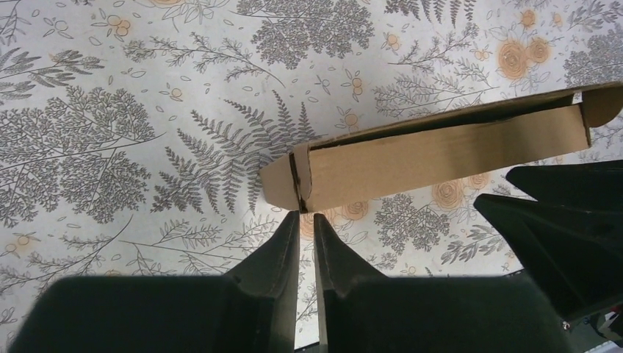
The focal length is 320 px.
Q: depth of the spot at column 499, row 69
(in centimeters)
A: 35.1
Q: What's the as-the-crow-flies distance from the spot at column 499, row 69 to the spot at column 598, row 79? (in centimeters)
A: 15.3
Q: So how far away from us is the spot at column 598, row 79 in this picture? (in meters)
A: 0.391
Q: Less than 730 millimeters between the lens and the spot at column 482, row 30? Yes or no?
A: Yes
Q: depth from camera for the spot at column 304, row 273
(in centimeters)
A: 28.8
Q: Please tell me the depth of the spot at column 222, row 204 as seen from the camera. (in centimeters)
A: 27.0
